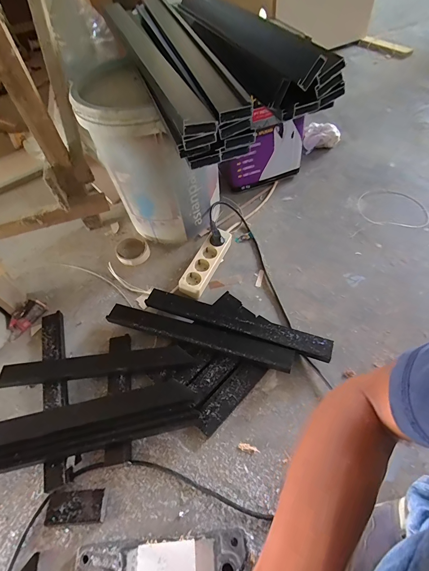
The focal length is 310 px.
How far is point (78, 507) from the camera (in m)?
0.510
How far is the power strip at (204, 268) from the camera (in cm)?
79.7
